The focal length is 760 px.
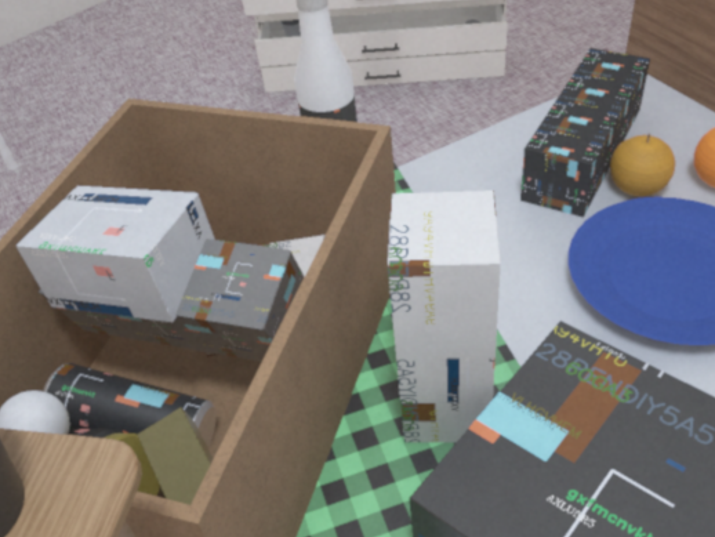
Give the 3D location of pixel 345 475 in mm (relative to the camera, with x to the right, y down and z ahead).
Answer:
(-10, 169, 611)

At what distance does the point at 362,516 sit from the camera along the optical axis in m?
0.584

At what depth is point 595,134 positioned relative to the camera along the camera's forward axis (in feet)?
2.589

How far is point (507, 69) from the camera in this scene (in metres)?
2.580

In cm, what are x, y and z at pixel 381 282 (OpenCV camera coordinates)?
(2.3, 1.3, 70.9)

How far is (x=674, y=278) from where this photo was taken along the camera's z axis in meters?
0.726

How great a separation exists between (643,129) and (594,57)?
104 millimetres

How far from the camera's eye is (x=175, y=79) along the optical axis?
274.0 cm

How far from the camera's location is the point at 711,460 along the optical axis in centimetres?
50.1

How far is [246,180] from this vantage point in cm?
74.7

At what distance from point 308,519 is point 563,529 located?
0.673ft

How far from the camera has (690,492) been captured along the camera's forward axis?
1.595 ft

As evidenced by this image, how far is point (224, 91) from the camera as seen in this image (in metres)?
2.650

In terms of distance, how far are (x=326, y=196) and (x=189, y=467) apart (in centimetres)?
30.3

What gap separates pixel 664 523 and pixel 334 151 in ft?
1.328

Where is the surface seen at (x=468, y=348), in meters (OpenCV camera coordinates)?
(0.079, 0.057, 0.535)
